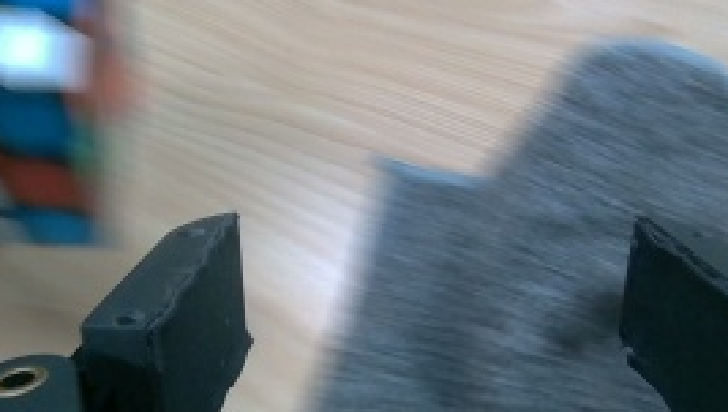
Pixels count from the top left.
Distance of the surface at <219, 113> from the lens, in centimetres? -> 26.3 cm
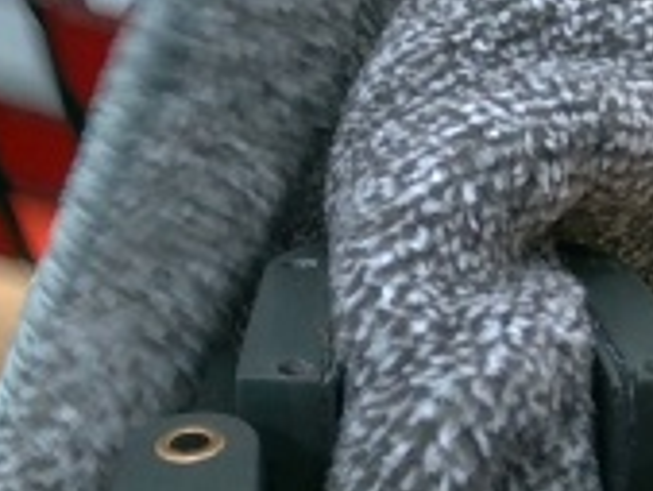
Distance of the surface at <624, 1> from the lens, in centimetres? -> 8.8 cm
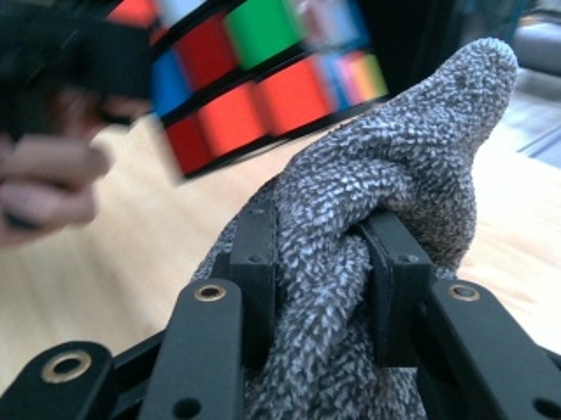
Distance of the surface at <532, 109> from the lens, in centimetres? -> 248.2 cm
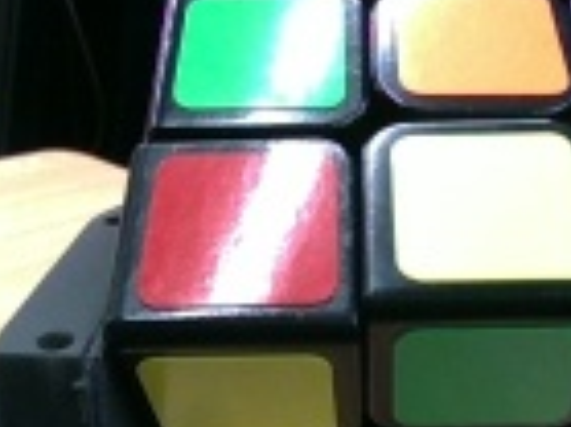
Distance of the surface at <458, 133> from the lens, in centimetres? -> 8.0 cm
